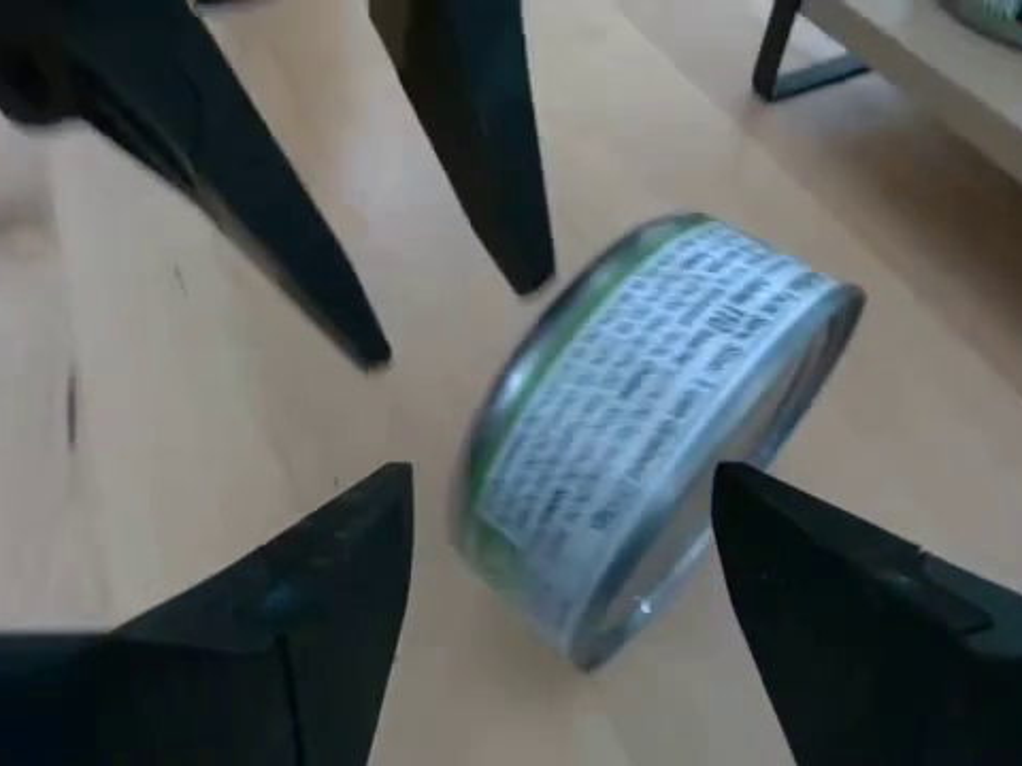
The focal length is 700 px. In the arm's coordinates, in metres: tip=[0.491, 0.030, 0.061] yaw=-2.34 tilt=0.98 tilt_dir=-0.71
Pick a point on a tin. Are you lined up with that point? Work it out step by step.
Tin: at (561, 498)
Where the gripper would land if lowered straight down: (575, 516)
Offset right in the picture ≈ -0.002 m
Offset up in the picture ≈ 0.004 m
Picture right, in the arm's axes = (cos(yaw), sin(yaw)) = (cos(-2.34), sin(-2.34)) = (-0.696, -0.718)
Picture up, in the arm's axes = (-sin(yaw), cos(yaw)) = (0.718, -0.696)
Move = offset right · picture right + offset up · picture up = -0.002 · (-0.696, -0.718) + 0.004 · (0.718, -0.696) = (0.004, -0.001) m
Target = tip + move = (0.491, 0.030) + (0.004, -0.001) = (0.495, 0.029) m
Length of the move = √(0.004² + (-0.001)²) = 0.004 m
Lined up (within 0.02 m)? 0.004 < 0.02, so yes
